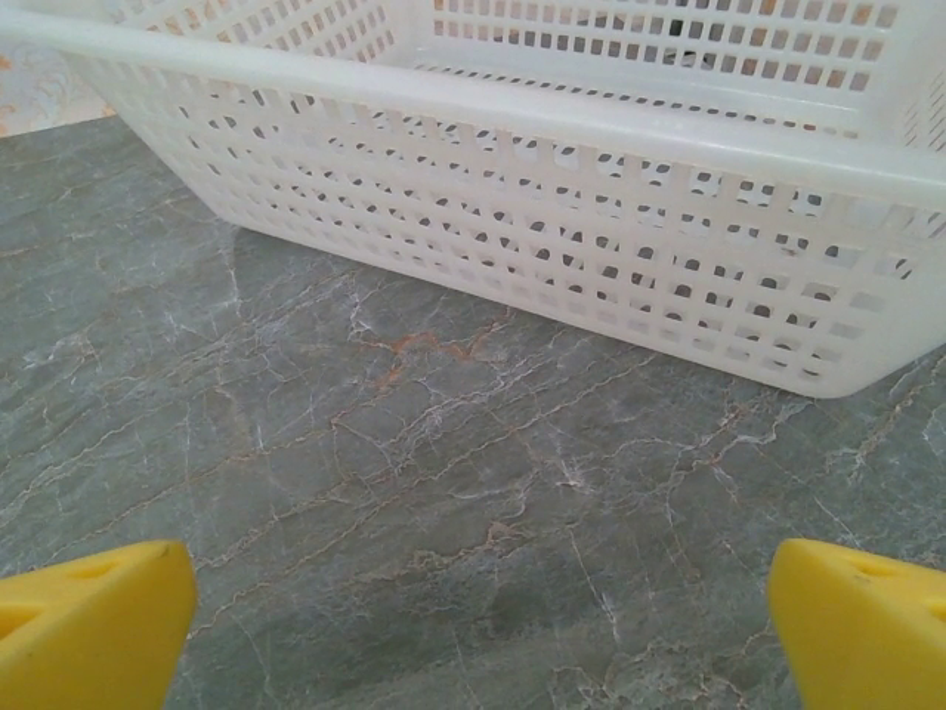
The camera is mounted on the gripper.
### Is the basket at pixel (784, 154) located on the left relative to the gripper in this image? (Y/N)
N.

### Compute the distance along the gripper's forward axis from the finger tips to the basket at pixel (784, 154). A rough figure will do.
0.03 metres.

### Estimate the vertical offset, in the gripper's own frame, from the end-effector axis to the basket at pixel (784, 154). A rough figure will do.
0.06 metres up.

